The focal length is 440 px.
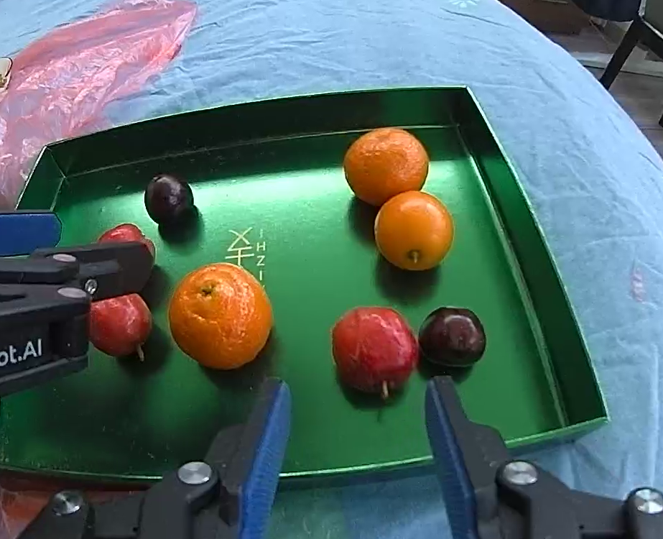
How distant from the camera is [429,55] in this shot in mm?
334

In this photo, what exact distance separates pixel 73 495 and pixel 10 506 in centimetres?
14.7

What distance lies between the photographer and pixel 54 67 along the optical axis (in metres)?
0.353

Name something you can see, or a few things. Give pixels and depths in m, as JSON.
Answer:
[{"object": "dark plum", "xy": [452, 337], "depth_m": 0.174}]

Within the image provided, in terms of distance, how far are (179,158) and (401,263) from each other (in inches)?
6.72

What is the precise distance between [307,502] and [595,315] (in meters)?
0.160

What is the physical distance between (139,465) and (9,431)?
0.085 metres

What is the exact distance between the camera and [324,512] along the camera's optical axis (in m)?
0.154

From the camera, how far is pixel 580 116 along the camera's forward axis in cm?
27.6

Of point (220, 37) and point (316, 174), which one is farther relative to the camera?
point (220, 37)

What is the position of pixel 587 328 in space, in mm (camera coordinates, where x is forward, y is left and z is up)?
(187, -124, -29)

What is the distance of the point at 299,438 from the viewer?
175 millimetres

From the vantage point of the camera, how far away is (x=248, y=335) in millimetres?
175

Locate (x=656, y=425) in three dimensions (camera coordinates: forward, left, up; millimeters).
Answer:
(152, -147, -71)

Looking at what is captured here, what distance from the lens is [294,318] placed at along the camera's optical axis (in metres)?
0.208

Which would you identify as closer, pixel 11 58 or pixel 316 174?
pixel 316 174

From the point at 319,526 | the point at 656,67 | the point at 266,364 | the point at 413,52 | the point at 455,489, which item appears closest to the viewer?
the point at 455,489

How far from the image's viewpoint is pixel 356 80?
0.313m
